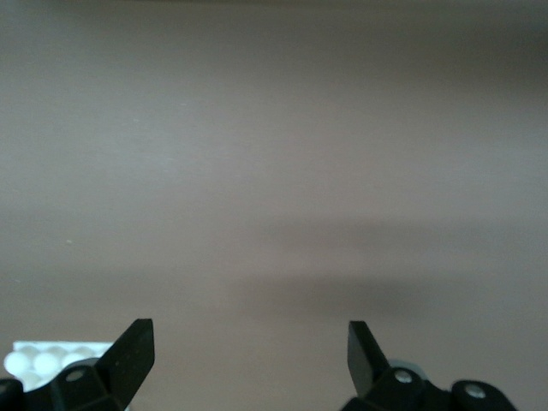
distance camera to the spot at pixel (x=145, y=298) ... 379 mm
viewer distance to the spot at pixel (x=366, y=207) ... 367 mm
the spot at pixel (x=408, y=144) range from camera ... 362 mm
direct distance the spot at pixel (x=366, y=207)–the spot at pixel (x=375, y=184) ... 27 mm
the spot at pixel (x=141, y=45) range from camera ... 360 mm
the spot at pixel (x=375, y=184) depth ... 365 mm
